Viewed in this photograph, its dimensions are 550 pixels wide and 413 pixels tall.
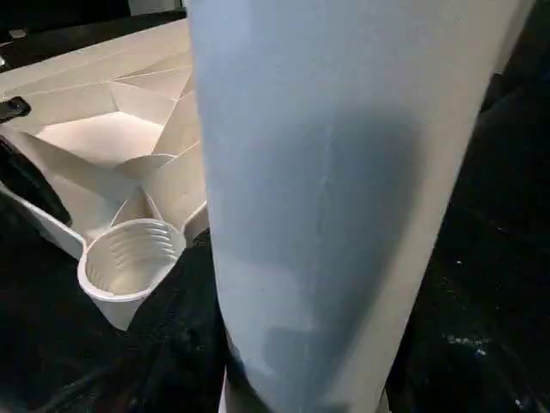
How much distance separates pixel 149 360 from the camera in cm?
5.6

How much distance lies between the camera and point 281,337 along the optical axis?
0.06 metres

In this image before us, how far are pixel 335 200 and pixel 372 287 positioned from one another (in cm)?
1.9

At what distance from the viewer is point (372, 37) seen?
0.04m

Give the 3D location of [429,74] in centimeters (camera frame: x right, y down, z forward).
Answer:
(1.9, -1.7, 4.1)

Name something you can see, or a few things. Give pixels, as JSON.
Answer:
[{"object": "socket", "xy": [132, 255]}]

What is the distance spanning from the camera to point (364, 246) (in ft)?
0.17

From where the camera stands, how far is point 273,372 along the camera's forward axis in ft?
0.23

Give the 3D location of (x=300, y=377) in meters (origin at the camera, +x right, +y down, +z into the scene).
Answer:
(0.005, 0.034, 0.068)

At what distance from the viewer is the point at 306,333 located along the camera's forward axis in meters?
0.06

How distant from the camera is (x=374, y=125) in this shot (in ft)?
0.14

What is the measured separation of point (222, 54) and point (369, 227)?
3.2 cm

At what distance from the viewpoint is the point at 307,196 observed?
49 millimetres
